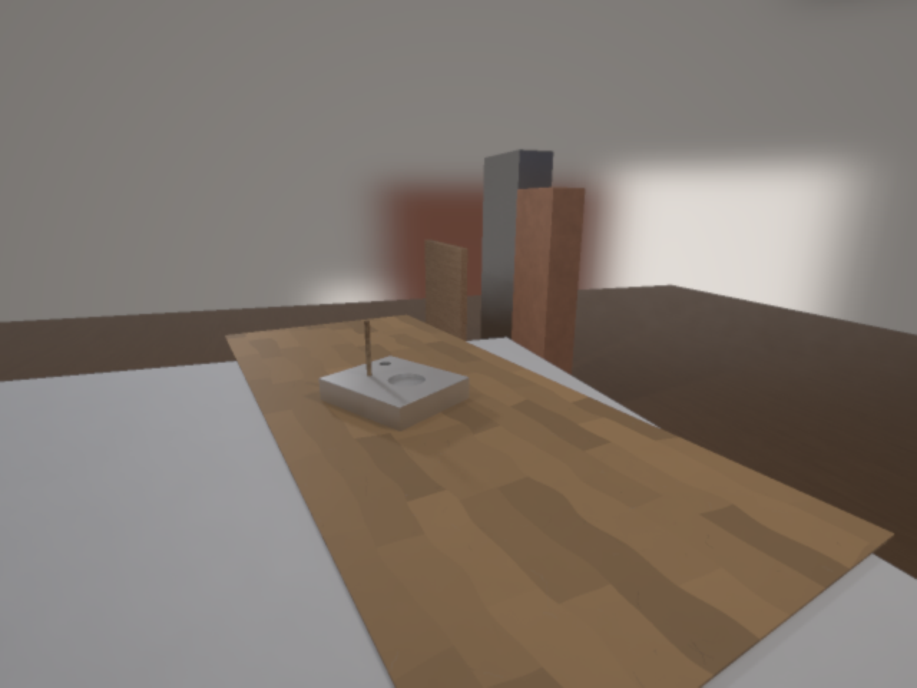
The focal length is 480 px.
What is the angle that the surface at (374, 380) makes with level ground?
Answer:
2 deg.
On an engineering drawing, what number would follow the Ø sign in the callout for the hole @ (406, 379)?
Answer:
3.2cm.
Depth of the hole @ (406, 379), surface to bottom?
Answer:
0.3cm.
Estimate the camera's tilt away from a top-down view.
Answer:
74 deg.
